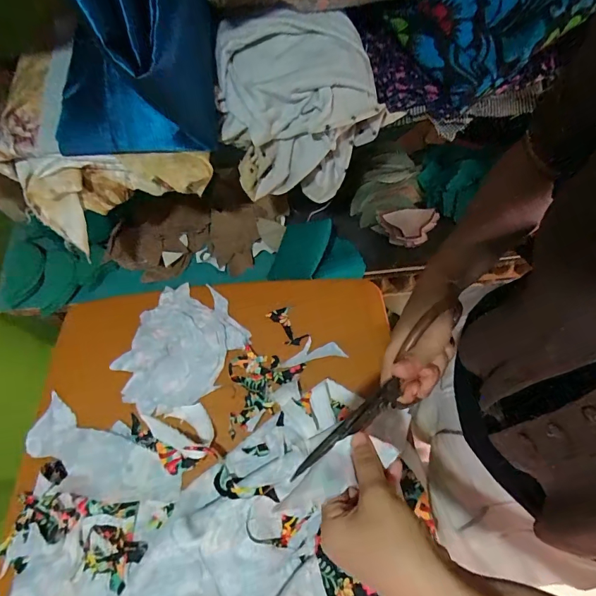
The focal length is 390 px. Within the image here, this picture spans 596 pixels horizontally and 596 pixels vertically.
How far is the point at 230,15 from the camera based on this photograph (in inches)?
17.70

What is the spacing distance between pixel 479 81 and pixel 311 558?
0.542m

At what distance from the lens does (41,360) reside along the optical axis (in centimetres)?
89.1

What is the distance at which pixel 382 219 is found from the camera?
687 mm

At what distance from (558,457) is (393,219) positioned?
1.657ft

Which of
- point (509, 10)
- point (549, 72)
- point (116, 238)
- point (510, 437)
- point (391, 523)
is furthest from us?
point (116, 238)

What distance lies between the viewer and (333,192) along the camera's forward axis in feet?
1.733

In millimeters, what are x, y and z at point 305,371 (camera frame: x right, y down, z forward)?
(11, 96, 520)

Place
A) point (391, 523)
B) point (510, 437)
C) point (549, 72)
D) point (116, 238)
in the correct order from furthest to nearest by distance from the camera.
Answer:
point (116, 238) → point (549, 72) → point (510, 437) → point (391, 523)

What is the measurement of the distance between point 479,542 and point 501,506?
11.2cm

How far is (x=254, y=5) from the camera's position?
0.437 metres

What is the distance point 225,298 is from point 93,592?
36.5cm

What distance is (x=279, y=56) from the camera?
1.415 ft

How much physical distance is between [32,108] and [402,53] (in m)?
0.438

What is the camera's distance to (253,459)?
478mm

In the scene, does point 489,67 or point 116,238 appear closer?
point 489,67

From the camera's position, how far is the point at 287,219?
28.28 inches

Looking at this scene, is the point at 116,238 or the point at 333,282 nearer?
the point at 333,282

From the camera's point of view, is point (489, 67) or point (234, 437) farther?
point (234, 437)

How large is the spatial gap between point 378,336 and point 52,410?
1.449ft

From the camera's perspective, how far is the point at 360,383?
510 mm

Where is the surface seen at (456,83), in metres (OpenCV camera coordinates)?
(0.176, -0.237, 0.426)

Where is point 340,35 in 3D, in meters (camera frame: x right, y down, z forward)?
(0.048, -0.293, 0.434)
